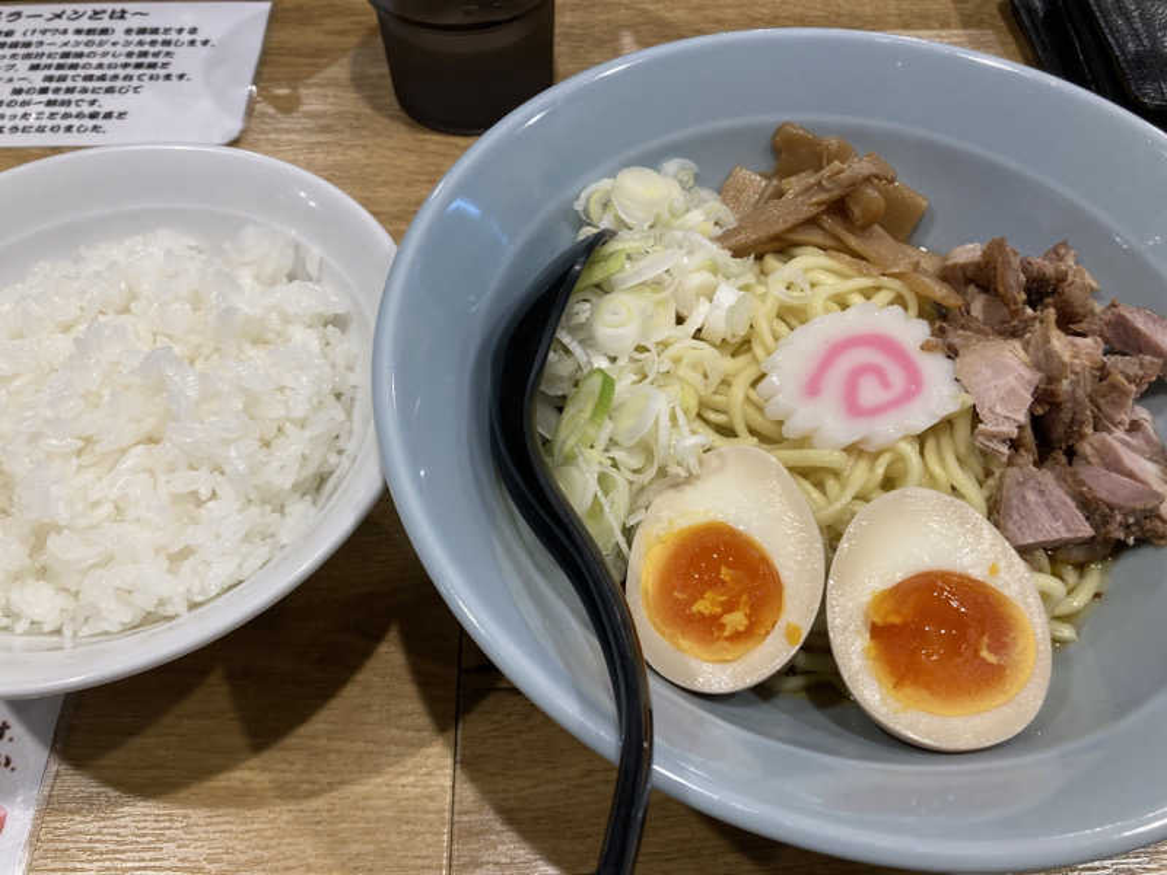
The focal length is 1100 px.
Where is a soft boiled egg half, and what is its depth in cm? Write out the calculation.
Location: (938, 621)
Edge pixels: (877, 499), (994, 741)
Size in pixels = sqrt((994 - 877)**2 + (741 - 499)**2) = 269 px
Physical size ~ 5.4 cm
Depth = focal length * physical size / size in pixels = 1100 * 5.4 / 269 = 22.1 cm
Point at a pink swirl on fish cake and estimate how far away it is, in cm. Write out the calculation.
Location: (868, 371)
Edge pixels: (811, 372), (922, 375)
Size in pixels = sqrt((922 - 811)**2 + (375 - 372)**2) = 111 px
Physical size ~ 2.5 cm
Depth = focal length * physical size / size in pixels = 1100 * 2.5 / 111 = 24.8 cm
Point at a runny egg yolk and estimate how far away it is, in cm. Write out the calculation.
Location: (948, 643)
Edge pixels: (868, 621), (1033, 664)
Size in pixels = sqrt((1033 - 868)**2 + (664 - 621)**2) = 171 px
Physical size ~ 3.4 cm
Depth = focal length * physical size / size in pixels = 1100 * 3.4 / 171 = 21.9 cm
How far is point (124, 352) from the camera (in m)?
0.240
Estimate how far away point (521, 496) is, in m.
0.221
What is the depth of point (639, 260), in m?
0.261
